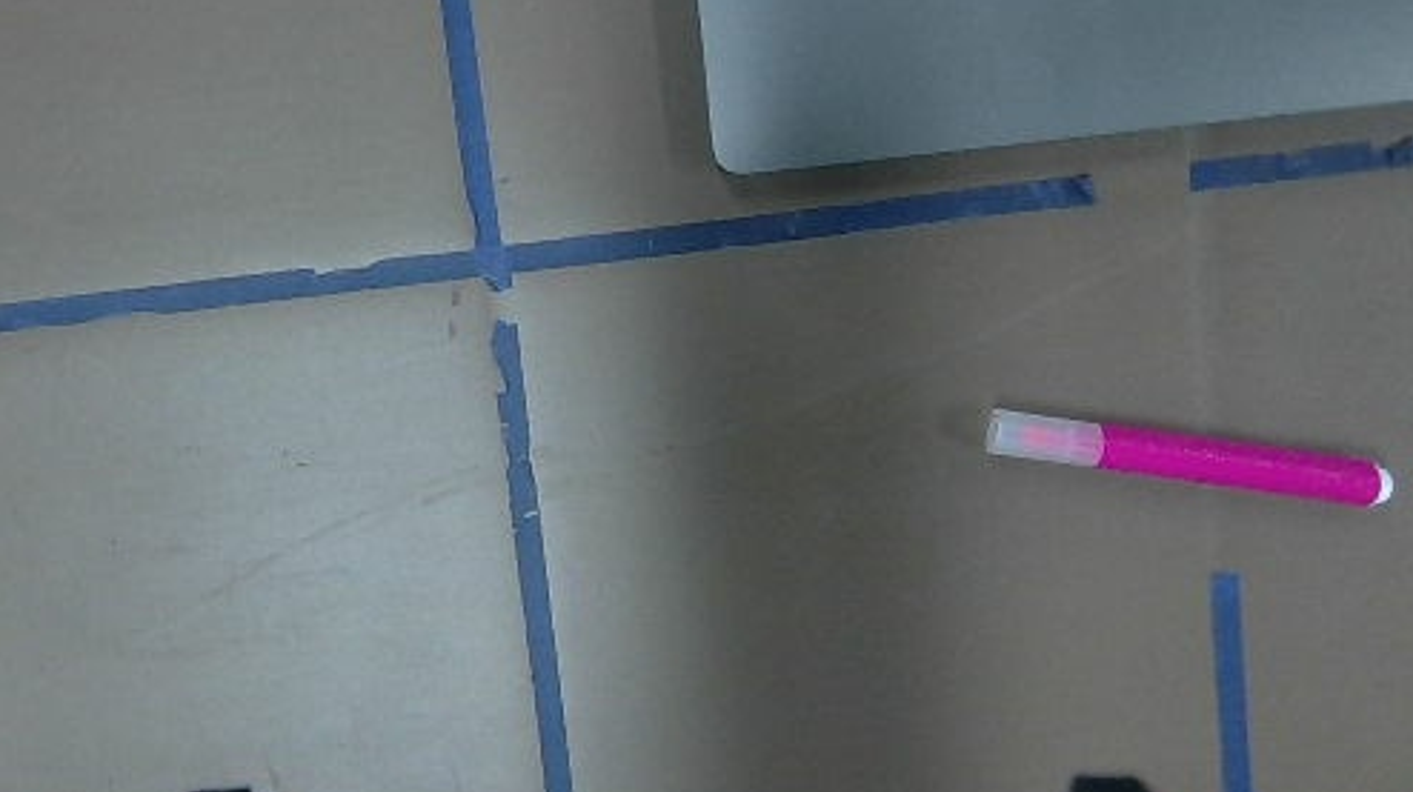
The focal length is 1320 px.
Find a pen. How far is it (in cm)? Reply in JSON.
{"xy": [1188, 461], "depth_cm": 44.8}
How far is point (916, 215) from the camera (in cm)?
45.4
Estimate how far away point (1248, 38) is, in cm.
43.2
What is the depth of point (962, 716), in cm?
47.5
